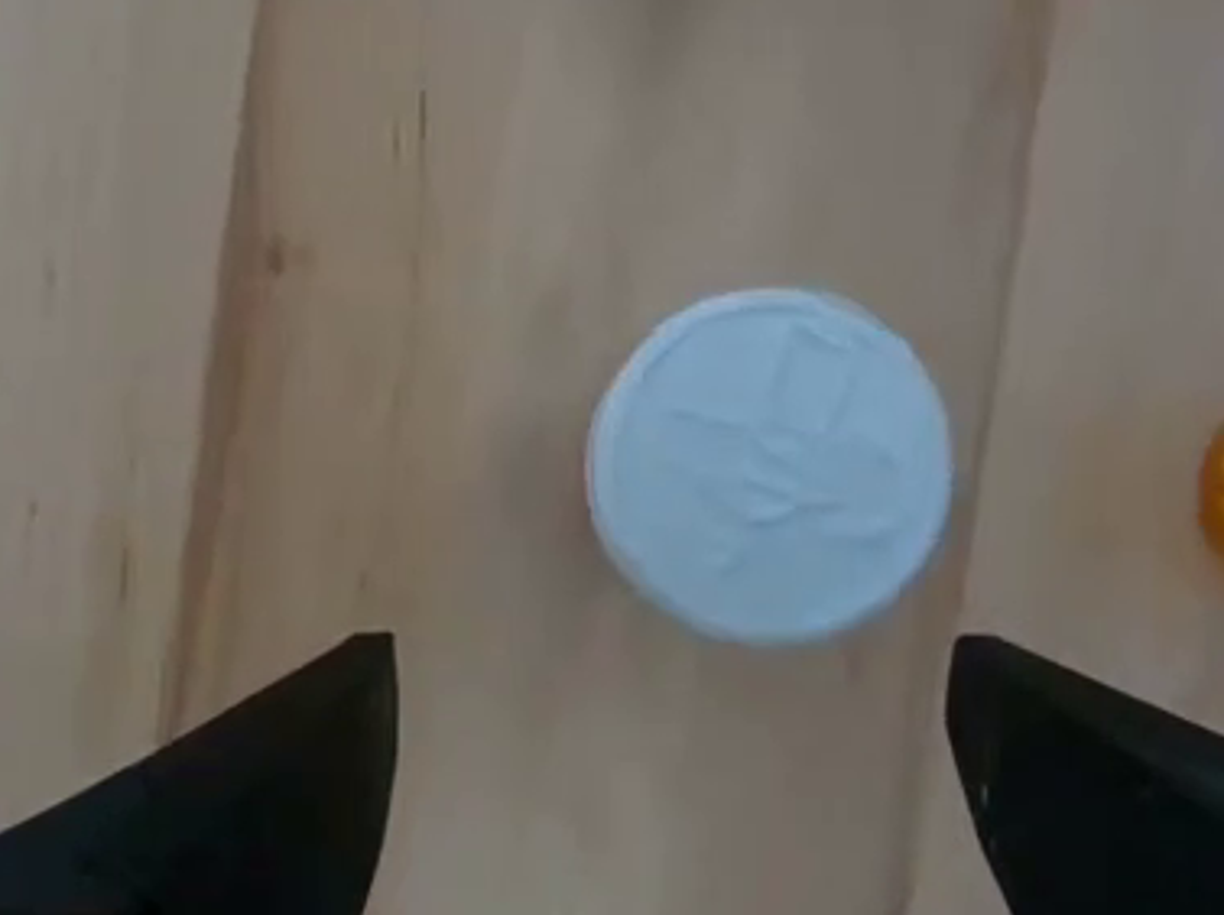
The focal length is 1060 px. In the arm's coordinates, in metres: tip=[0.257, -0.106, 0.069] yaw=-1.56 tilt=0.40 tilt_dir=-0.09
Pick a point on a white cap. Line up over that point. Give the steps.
White cap: pixel (771, 465)
Going straight down, the gripper lands at: (633, 637)
Error right in the picture ≈ 0.009 m
Error up in the picture ≈ 0.024 m
Picture right, in the arm's axes = (cos(yaw), sin(yaw)) = (cos(-1.56), sin(-1.56)) = (0.011, -1.000)
Picture up, in the arm's axes = (-sin(yaw), cos(yaw)) = (1.000, 0.011)
Move = error right × picture right + error up × picture up = 0.009 × (0.011, -1.000) + 0.024 × (1.000, 0.011) = (0.024, -0.009) m
Target = tip + move = (0.257, -0.106) + (0.024, -0.009) = (0.281, -0.115) m
Length of the move = √(0.024² + (-0.009)²) = 0.026 m
Lined up before moving (within 0.02 m)? 0.026 ≥ 0.02, so no
